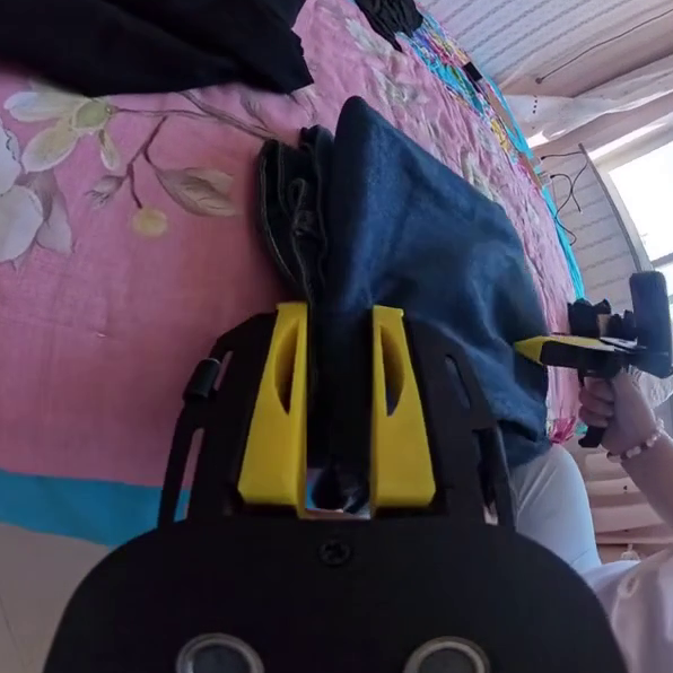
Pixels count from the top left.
shallower of the surface at (233, 287) and the surface at (273, 92):
the surface at (233, 287)
camera depth of the surface at (571, 314):
78.7 cm
the surface at (490, 175) distance to camera:
65.0 cm
the surface at (560, 103) camera depth:
140.6 cm
the surface at (127, 210) range from camera:
14.9 cm
